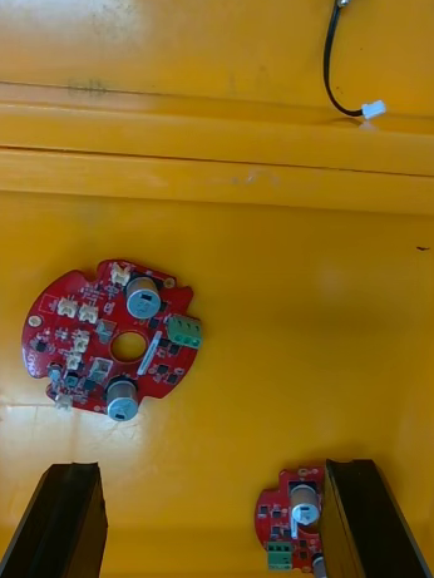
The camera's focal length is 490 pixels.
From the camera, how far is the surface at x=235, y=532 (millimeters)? roughly 338 millimeters
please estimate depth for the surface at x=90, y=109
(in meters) roughly 0.166 meters
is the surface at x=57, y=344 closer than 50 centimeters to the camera yes
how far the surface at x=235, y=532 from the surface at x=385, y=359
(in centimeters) roughly 15.4 centimeters
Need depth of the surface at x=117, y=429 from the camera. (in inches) roughly 11.7 inches
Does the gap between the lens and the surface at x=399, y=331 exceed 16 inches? no
